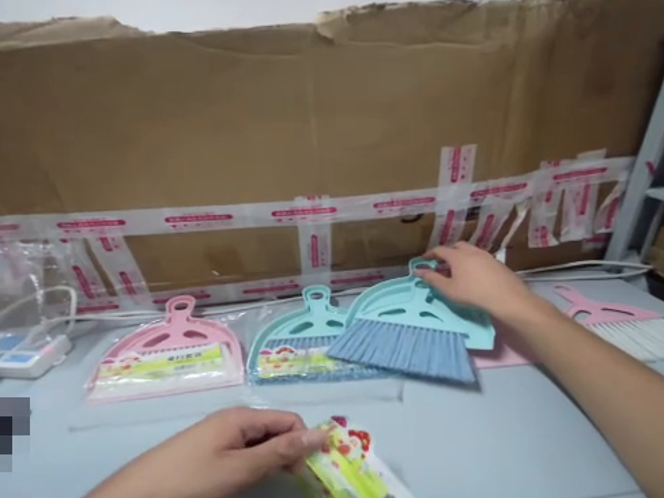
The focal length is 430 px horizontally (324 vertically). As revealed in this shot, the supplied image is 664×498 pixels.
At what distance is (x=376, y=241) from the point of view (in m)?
0.619

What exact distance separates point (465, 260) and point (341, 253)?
0.563ft

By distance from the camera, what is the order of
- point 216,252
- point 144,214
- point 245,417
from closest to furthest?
point 245,417, point 144,214, point 216,252

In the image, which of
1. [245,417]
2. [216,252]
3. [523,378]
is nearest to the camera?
[245,417]

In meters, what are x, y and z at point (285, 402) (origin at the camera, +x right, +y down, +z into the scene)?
(-0.047, 0.206, 0.443)

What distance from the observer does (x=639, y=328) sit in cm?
54.7

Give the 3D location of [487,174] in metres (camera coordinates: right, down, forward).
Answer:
(0.202, -0.130, 0.575)

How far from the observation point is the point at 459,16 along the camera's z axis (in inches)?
17.67

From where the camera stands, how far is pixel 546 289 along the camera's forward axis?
25.65 inches

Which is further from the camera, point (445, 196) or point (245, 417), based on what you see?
point (445, 196)

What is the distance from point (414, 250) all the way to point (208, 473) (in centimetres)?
45.9

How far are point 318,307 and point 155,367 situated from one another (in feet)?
0.736

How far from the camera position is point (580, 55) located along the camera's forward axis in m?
0.513

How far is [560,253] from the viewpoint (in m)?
0.704

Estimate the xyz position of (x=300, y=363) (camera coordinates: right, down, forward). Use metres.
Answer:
(-0.036, 0.171, 0.492)

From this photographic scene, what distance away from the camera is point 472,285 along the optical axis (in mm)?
492

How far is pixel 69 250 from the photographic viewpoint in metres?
0.545

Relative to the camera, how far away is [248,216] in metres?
0.541

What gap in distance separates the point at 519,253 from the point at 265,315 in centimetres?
40.0

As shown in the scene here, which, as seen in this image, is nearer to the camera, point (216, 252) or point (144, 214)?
point (144, 214)

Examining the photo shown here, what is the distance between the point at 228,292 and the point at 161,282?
98 millimetres

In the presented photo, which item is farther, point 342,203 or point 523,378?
point 342,203

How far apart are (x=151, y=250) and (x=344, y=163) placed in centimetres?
29.5
